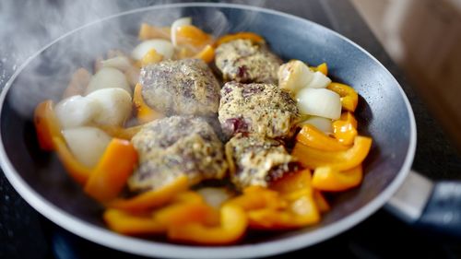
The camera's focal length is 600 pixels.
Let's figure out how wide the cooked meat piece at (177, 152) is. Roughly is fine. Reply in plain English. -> Approximately 5 cm.
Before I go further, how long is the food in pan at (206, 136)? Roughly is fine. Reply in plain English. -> That's around 22 cm.
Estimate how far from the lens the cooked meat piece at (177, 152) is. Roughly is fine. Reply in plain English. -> About 38 cm from the camera.
